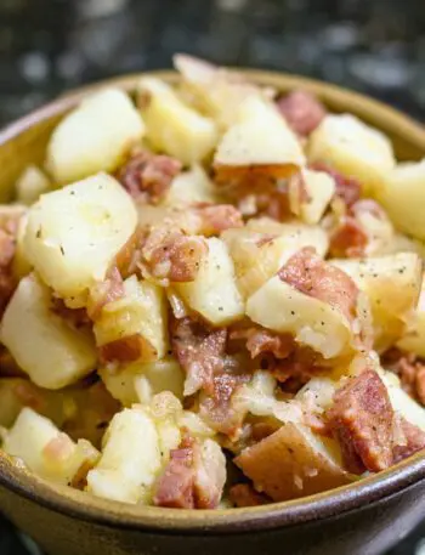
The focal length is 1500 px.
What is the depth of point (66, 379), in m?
0.402
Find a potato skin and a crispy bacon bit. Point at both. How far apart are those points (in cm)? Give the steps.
Potato skin: at (292, 464), depth ≈ 37.4 cm
Crispy bacon bit: at (363, 423), depth ≈ 36.9 cm
Offset across the image ≈ 2.0 cm
Depth offset = 37.4 - 36.9 = 0.5 cm
Total distance = √(offset across the image² + depth offset²) = √(2.0² + 0.5²) = 2.1 cm
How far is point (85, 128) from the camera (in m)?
0.456
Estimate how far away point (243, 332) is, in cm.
39.5
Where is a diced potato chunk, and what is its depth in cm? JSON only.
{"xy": [79, 234], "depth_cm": 40.1}
